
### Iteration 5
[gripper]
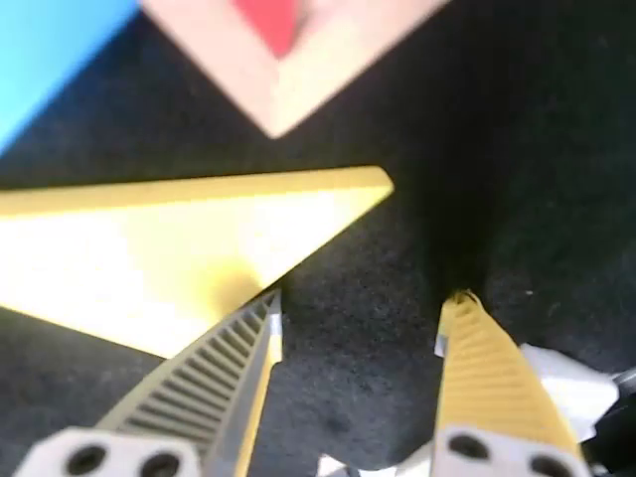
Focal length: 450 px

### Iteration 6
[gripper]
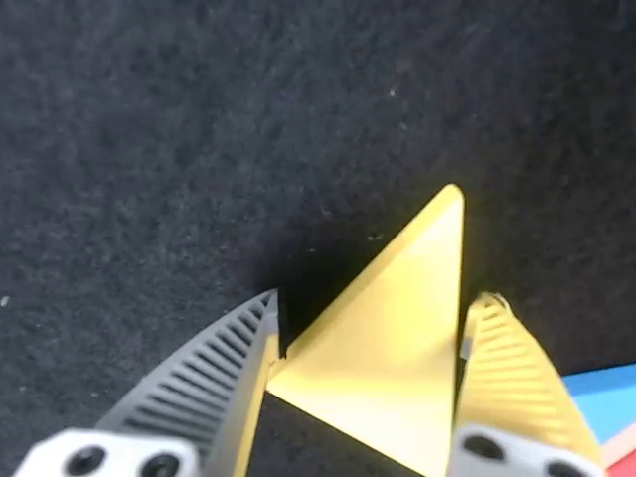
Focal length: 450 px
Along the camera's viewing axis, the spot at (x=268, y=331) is 104 mm out.
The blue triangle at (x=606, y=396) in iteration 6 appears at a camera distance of 122 mm.
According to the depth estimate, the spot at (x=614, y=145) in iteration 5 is 113 mm from the camera.
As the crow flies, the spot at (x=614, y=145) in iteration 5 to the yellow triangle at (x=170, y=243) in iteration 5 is 110 mm.
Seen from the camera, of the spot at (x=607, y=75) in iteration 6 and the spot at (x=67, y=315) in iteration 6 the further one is the spot at (x=67, y=315) in iteration 6.
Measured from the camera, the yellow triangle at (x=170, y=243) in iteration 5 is 96 mm away.
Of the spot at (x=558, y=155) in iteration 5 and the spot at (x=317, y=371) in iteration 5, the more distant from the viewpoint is the spot at (x=317, y=371) in iteration 5.
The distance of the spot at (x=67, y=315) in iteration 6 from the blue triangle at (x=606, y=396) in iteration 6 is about 142 mm.
